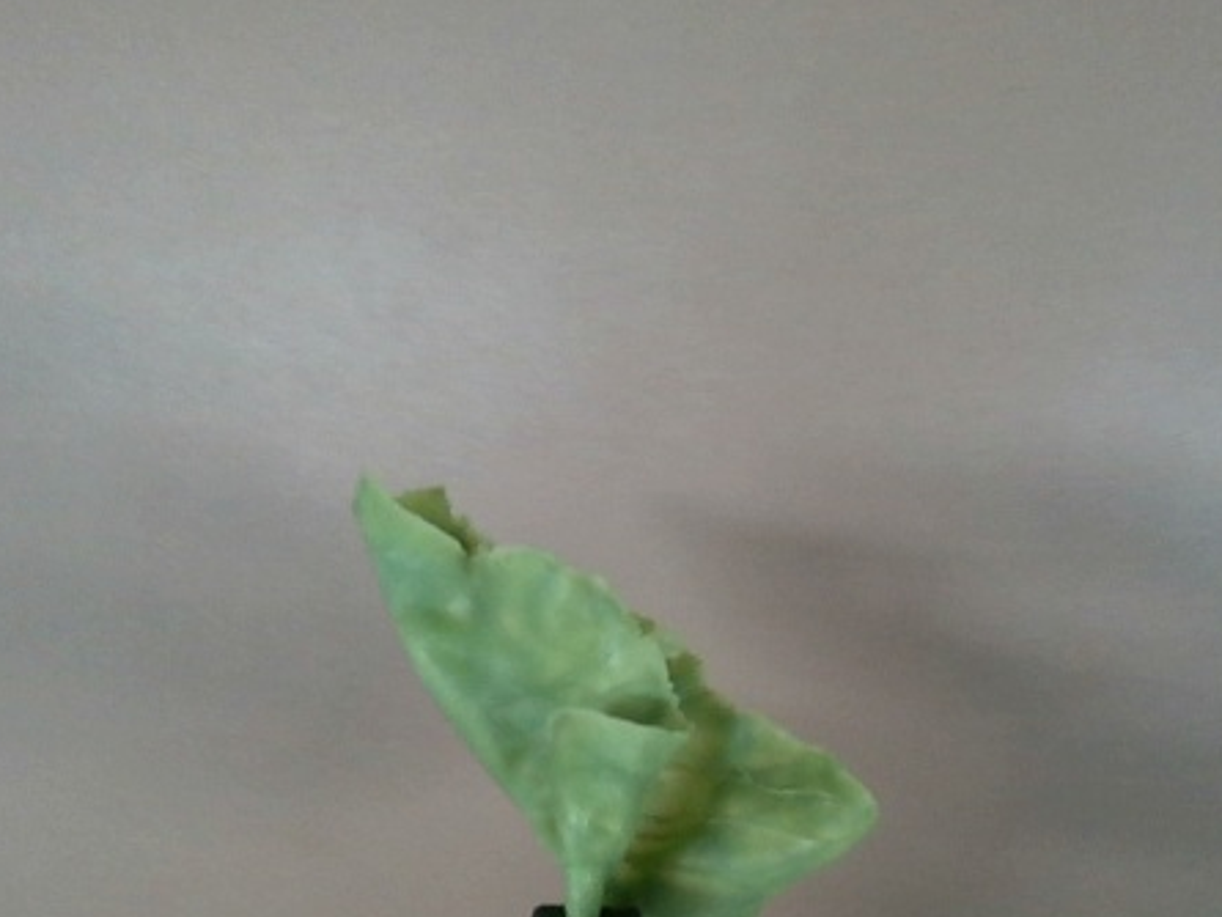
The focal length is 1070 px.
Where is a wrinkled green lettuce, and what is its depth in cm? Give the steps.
Location: (613, 726)
Edges: (371, 557), (764, 904)
Size in the image = √((764 - 371)² + (904 - 557)²) = 524 px
Real size ≈ 8.2 cm
Distance = focal length · real size / size in the image = 1070 · 8.2 / 524 = 16.7 cm
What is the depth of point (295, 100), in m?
0.328
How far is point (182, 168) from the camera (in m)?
0.334
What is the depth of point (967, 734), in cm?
35.1
